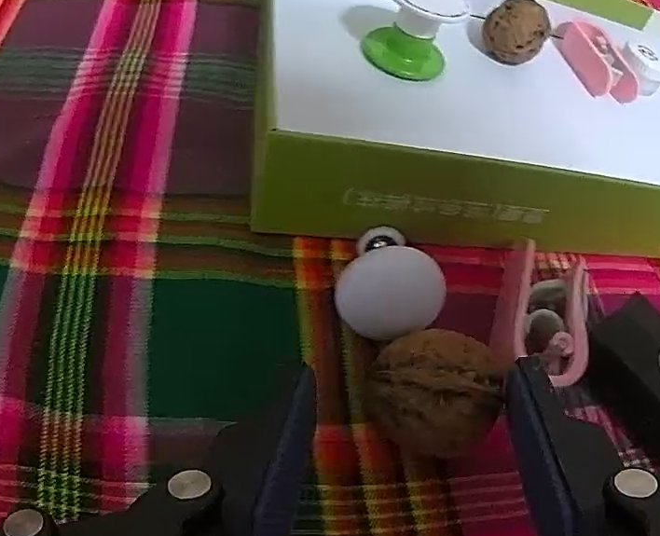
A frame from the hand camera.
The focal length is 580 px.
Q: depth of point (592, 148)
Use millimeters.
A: 211 mm
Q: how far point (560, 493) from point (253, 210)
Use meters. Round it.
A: 0.10 m
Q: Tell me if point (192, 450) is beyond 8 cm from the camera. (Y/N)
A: Y
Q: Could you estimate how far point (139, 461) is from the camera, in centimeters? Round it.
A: 11 cm
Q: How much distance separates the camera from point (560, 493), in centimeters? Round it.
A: 8 cm
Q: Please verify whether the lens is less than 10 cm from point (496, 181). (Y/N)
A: N
